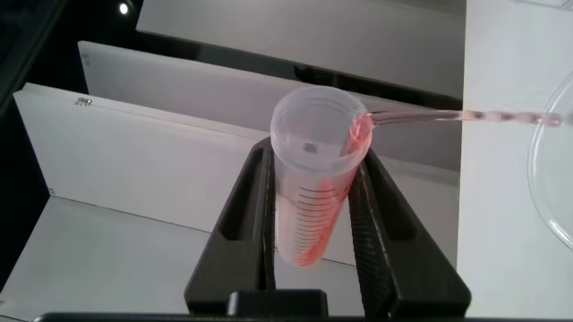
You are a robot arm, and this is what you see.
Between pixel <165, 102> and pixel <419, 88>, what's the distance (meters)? About 1.156 m, straight-line.
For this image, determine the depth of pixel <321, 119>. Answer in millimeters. About 109 mm.
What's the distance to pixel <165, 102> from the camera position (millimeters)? 1110 mm from the camera.
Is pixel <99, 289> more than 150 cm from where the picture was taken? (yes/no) No
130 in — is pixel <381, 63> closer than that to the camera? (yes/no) Yes
